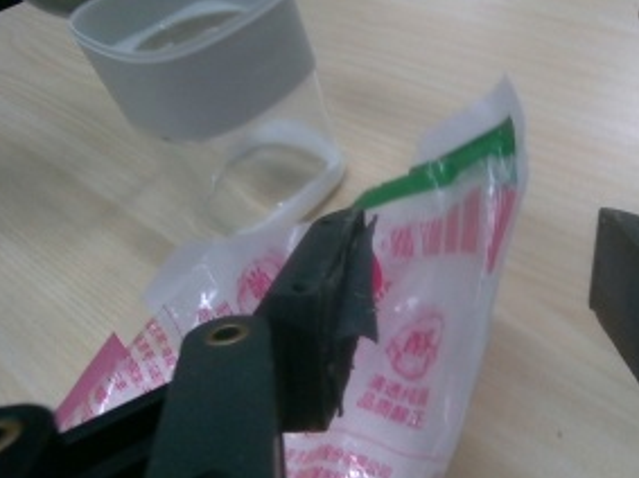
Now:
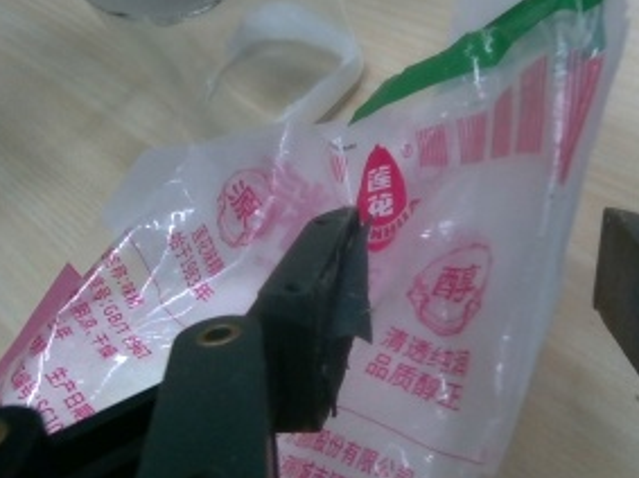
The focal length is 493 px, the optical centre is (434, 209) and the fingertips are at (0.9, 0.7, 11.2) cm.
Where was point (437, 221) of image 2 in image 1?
[405, 298]
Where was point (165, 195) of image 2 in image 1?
[194, 278]
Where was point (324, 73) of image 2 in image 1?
[312, 175]
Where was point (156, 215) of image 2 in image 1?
[187, 294]
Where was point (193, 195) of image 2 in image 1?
[216, 278]
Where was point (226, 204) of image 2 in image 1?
[245, 285]
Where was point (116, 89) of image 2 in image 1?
[127, 182]
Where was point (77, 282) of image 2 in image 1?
[126, 347]
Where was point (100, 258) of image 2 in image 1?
[144, 327]
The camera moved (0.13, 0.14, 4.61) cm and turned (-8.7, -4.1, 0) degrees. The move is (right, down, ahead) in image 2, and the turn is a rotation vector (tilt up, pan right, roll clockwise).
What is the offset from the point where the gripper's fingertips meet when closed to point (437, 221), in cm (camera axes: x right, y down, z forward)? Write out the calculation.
In image 1: (405, 298)
Lens distortion: small
With the camera's turn undone = (405, 298) rotated by (8.7, 4.1, 0) degrees = (441, 222)
Parallax in x = 441 - 437 = 4 px, too small to triangulate
Estimated depth ~ 12.0 cm
Right of the camera = (x - centre x) * depth / focal length = (437 - 434) * 12.0 / 493 = 0.1 cm
Down from the camera = (y - centre y) * depth / focal length = (221 - 209) * 12.0 / 493 = 0.3 cm
From the fingertips = (right, down, depth) - fingertips = (0.1, 0.3, 12.0) - (0.9, 0.7, 11.2) = (-0.8, -0.4, 0.8) cm
Would the fingertips close on that exact spot? maybe
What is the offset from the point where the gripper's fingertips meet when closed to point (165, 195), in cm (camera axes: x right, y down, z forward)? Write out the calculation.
In image 1: (194, 278)
Lens distortion: small
With the camera's turn undone = (194, 278) rotated by (8.7, 4.1, 0) degrees = (238, 202)
Parallax in x = 238 - 165 = 73 px
Pixels from centre = 238 - 434 = -196 px
Depth = (focal length * move right - pixels from centre * move ahead) / parallax = (493 * 0.13 - (-196) * 4.61) / 73 = (64.09 - (-903.56)) / 73 = 967.65 / 73 = 13.3 cm
Right of the camera = (x - centre x) * depth / focal length = (165 - 434) * 13.3 / 493 = -7.3 cm
Down from the camera = (y - centre y) * depth / focal length = (195 - 209) * 13.3 / 493 = -0.4 cm
From the fingertips = (right, down, depth) - fingertips = (-7.3, -0.4, 13.3) - (0.9, 0.7, 11.2) = (-8.2, -1.1, 2.1) cm
Would the fingertips close on that exact spot? no
